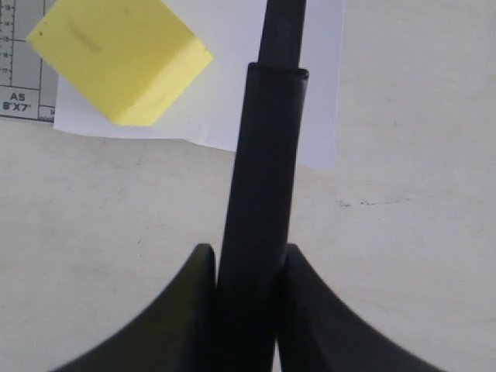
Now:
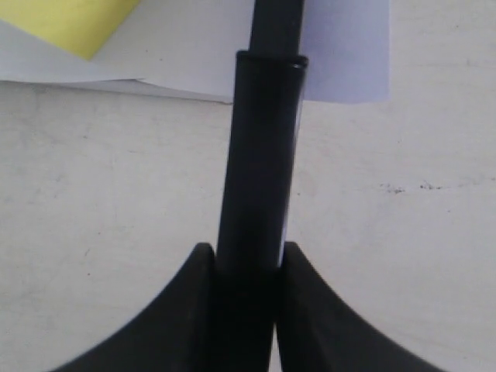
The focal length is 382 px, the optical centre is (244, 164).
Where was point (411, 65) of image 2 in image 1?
[358, 124]
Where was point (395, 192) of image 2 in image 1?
[345, 206]
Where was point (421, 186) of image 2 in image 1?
[361, 202]
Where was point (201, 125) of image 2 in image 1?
[218, 159]
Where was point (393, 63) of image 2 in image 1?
[346, 122]
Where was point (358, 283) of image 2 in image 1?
[320, 263]
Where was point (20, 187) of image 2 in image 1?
[93, 197]
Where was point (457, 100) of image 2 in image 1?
[386, 148]
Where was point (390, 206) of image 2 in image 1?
[342, 215]
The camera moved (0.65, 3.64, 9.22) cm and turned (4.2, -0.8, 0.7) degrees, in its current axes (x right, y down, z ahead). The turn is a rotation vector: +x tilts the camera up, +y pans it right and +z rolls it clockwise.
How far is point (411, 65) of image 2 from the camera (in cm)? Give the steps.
Match in image 1: (358, 124)
Lens distortion: small
Corrected for the turn = (358, 124) rotated by (-4.2, 0.8, -0.7) degrees = (363, 151)
Parallax in y = 151 - 65 = 86 px
Pixels from centre = 151 - 164 = -13 px
Depth = (focal length * move down - pixels from centre * move ahead) / parallax = (382 * 3.64 - (-13) * 9.22) / 86 = (1390.48 - (-119.86)) / 86 = 1510.34 / 86 = 17.6 cm
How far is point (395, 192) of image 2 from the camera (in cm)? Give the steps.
Match in image 1: (345, 206)
Lens distortion: small
Corrected for the turn = (345, 206) rotated by (-4.2, 0.8, -0.7) degrees = (353, 234)
Parallax in x = 353 - 395 = -42 px
Pixels from centre = 353 - 244 = 109 px
Depth = (focal length * move right - pixels from centre * move ahead) / parallax = (382 * 0.65 - 109 * 9.22) / (-42) = (248.3 - 1004.98) / (-42) = -756.68 / (-42) = 18.0 cm
